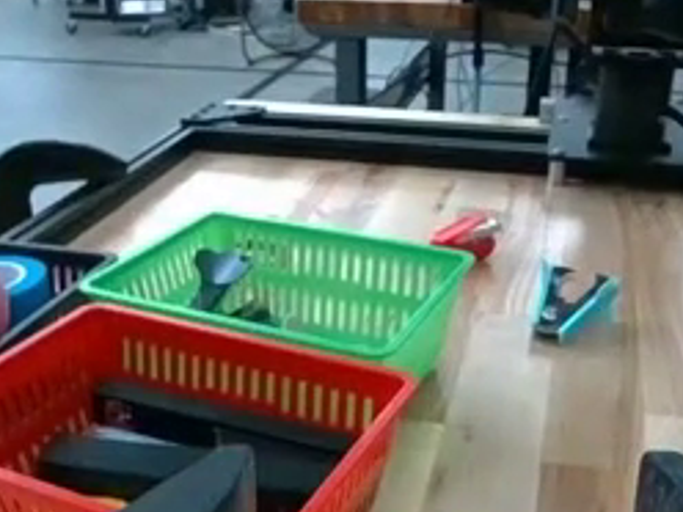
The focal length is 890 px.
**Question:** Let me know the depth of the point at <538, 361>. Reply in plain English.
**Answer:** It's about 43.4 centimetres away.

**Question:** distance from camera to the grey remover at <218, 273>? Reply in plain English.
**Answer:** Somewhere near 46.4 centimetres.

**Question:** How far is the point at <53, 227> from me, looking through this camera? Reply in plain English.
**Answer:** That's 59.1 centimetres.

**Question:** Work out how far the point at <53, 227> is from the grey remover at <218, 273>. Reply in plain English.
**Answer:** They're about 18.0 centimetres apart.

**Question:** Which is at a greater distance from the camera, the point at <108, 12> or the point at <70, 290>? Reply in plain English.
**Answer:** The point at <108, 12> is deeper.

